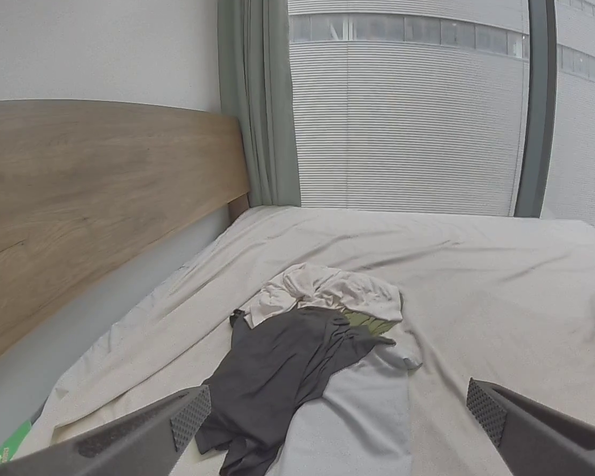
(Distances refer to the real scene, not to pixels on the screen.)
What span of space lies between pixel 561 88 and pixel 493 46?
0.454 metres

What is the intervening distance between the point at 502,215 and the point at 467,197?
0.902 feet

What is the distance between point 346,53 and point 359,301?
52.07 inches

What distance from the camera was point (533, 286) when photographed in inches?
22.95

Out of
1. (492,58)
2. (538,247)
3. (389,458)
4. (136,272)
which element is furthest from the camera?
(492,58)

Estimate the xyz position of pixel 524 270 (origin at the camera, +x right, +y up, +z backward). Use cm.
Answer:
(68.1, -9.4, -66.4)

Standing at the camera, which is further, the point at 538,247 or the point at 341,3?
the point at 341,3

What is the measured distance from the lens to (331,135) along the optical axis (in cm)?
143.5

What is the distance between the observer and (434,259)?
2.567 feet

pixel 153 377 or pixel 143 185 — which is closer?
pixel 153 377

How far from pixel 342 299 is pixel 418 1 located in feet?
5.185

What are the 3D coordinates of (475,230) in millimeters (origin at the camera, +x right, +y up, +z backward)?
(754, 39, -1030)

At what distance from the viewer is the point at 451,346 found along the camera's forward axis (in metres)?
0.448

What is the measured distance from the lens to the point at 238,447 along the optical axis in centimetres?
27.6

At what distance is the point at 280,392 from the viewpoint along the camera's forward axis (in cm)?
35.0

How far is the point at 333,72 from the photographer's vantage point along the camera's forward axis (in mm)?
1330

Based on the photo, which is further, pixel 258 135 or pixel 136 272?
pixel 258 135

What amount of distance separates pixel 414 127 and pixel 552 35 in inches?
38.20

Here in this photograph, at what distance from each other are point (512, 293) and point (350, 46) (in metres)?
1.377

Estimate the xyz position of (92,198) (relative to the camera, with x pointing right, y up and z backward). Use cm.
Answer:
(-45.9, 9.0, -54.7)

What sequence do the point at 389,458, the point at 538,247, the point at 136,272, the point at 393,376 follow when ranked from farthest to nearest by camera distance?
the point at 538,247 > the point at 136,272 > the point at 393,376 > the point at 389,458

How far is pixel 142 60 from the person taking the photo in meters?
0.748

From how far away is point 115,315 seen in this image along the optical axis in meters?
0.617
